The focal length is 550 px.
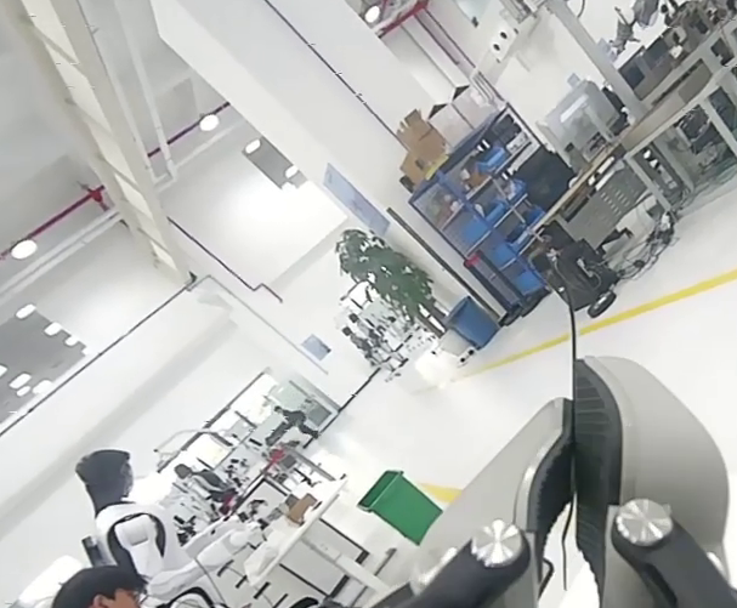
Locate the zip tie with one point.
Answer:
[574,352]

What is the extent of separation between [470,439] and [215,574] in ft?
5.487

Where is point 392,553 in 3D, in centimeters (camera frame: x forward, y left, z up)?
(317.5, -12.4, -147.6)

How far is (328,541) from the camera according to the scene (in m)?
3.052

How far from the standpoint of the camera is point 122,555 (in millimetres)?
2529

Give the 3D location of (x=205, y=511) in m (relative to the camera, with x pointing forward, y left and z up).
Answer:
(5.544, 1.396, -1.935)

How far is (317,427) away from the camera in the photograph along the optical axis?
6.395 meters

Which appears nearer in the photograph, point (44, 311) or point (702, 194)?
point (702, 194)

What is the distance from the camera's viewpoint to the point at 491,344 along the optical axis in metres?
5.361

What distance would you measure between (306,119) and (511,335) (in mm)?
2372

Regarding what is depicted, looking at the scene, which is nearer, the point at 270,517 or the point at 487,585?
the point at 487,585

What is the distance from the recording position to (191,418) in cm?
670.1

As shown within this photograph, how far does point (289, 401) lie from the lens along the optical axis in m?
6.607

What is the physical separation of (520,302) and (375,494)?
2997 millimetres

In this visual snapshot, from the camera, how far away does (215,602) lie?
2.664 metres

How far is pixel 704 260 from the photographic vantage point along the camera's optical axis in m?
2.725

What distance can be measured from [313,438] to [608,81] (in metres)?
4.518

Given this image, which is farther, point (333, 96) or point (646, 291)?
point (333, 96)
